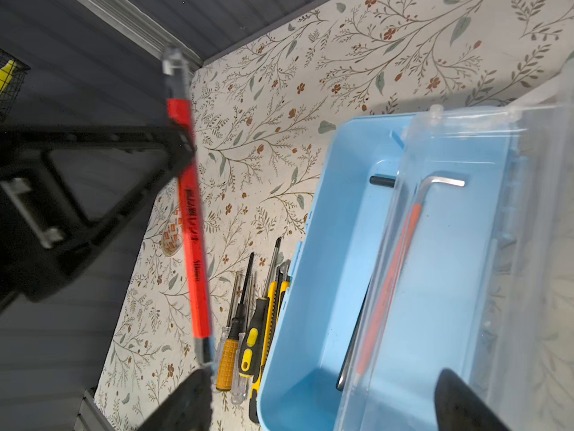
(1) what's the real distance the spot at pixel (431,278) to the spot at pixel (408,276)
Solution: 2.1 cm
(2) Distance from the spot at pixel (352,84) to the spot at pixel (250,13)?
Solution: 34.9 cm
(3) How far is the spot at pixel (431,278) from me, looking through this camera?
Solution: 25.2 cm
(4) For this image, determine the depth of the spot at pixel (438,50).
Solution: 31.2 cm
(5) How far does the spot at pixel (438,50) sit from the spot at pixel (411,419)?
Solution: 34.2 cm
